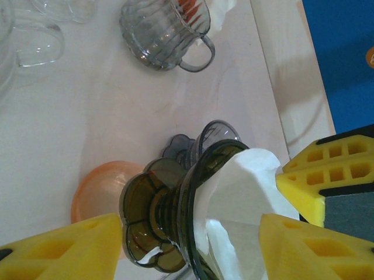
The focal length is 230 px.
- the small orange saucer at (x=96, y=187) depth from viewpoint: 24.7cm
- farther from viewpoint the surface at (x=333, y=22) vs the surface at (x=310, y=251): The surface at (x=333, y=22)
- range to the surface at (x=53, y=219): 21.7cm
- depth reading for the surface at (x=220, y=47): 51.5cm
